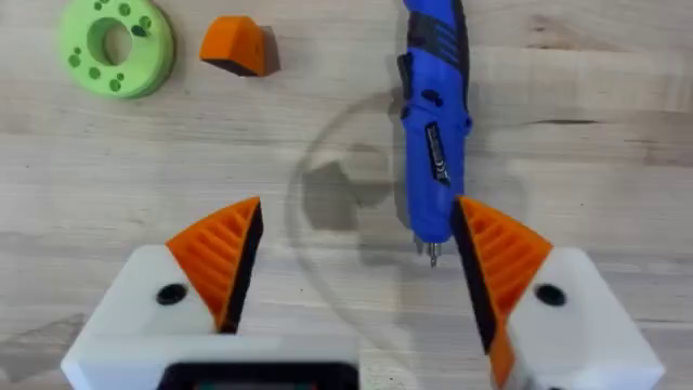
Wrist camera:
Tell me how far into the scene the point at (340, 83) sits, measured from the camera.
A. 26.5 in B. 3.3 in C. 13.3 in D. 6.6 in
C.
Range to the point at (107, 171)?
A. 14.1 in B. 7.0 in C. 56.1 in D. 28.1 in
A.
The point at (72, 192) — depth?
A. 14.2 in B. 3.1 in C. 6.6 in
A.
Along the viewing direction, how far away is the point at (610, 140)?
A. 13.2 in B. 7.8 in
A.
